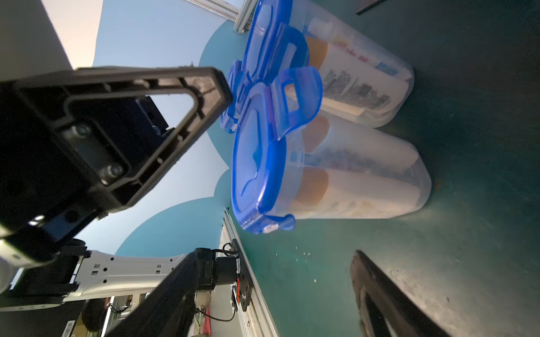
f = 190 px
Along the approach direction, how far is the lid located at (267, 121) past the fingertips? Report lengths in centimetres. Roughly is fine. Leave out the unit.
3
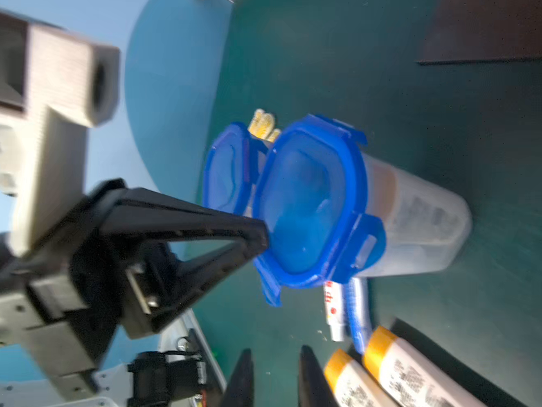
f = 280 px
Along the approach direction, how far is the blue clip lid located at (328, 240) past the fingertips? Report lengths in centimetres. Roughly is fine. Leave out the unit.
5
